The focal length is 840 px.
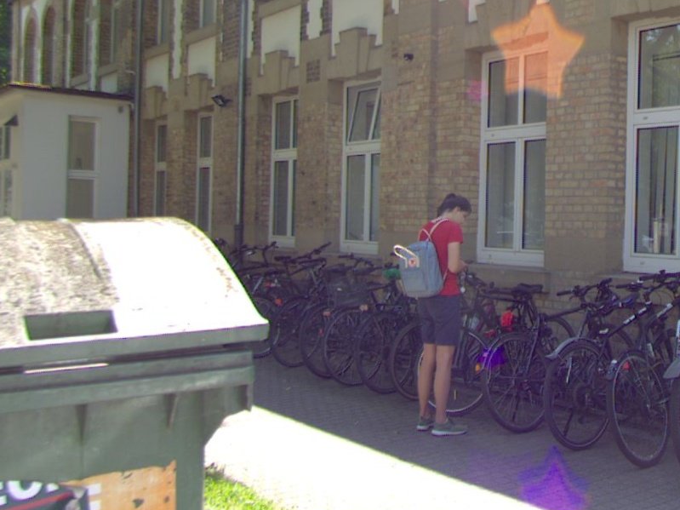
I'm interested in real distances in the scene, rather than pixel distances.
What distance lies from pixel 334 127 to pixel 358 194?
970 mm

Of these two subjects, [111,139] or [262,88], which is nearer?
[262,88]

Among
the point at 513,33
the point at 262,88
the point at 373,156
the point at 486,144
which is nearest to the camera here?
the point at 513,33

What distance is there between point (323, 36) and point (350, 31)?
873 millimetres

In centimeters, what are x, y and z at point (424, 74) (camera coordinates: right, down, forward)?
(98, -200, 963)

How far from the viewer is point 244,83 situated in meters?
13.7

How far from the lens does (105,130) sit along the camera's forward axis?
1784cm

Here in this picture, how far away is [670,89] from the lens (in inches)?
302

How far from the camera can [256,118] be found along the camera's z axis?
528 inches

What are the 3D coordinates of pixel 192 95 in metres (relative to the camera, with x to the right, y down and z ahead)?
(-2.51, -2.69, 15.26)

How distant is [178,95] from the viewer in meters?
16.0

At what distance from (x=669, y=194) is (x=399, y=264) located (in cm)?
331

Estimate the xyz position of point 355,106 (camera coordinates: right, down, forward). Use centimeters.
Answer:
(23, -198, 1174)

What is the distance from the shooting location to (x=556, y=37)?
795cm

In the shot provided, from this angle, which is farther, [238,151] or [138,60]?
[138,60]

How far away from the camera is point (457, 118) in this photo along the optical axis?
30.3 ft

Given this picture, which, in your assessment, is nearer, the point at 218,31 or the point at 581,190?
the point at 581,190

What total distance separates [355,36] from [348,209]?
90.4 inches

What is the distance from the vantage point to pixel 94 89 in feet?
66.2

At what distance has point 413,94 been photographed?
9.82 meters

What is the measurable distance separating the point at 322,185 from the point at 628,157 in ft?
16.7

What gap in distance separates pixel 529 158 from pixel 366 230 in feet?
9.05

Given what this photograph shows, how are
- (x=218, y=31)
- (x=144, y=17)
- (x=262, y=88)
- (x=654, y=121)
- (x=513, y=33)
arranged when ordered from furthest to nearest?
1. (x=144, y=17)
2. (x=218, y=31)
3. (x=262, y=88)
4. (x=513, y=33)
5. (x=654, y=121)
